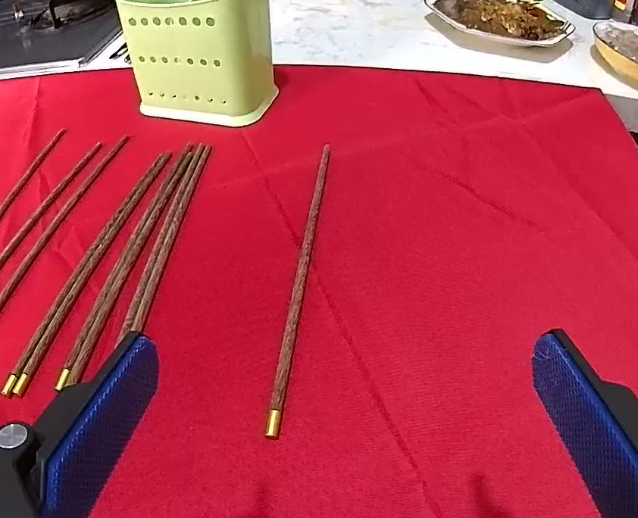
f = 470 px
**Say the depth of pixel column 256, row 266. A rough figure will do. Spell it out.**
Three hundred twenty-four millimetres.

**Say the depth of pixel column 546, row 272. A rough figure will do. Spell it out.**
Three hundred eight millimetres.

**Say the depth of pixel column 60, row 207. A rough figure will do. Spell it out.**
Three hundred sixty-eight millimetres.

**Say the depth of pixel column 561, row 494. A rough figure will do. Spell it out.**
Two hundred eleven millimetres.

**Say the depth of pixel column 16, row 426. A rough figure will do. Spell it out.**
Seventy-two millimetres.

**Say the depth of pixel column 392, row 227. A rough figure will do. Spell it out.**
Three hundred forty-two millimetres.

